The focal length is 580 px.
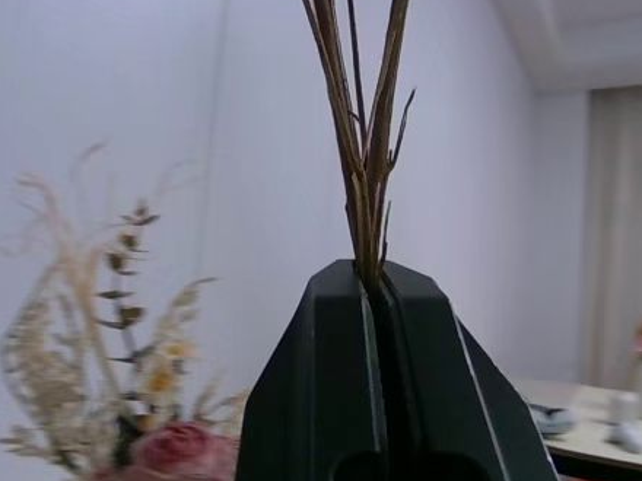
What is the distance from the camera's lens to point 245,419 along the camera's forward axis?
0.065m

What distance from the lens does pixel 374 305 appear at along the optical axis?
85 mm

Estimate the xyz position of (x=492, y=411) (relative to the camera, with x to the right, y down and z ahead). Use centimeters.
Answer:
(1.9, 1.9, 6.4)

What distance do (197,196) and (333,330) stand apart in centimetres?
69.5

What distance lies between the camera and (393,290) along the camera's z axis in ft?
0.264

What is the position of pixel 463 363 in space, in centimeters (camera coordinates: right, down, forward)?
(1.7, 1.5, 6.8)

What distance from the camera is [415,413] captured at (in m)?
0.062

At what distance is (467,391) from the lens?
0.065m

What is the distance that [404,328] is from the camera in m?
0.072

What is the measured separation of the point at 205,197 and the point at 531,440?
0.721 m

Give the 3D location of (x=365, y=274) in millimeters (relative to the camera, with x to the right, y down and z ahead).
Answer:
(7, 5, 87)

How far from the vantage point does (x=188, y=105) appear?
73.6cm

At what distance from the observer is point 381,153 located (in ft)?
0.309

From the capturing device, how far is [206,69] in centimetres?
76.0
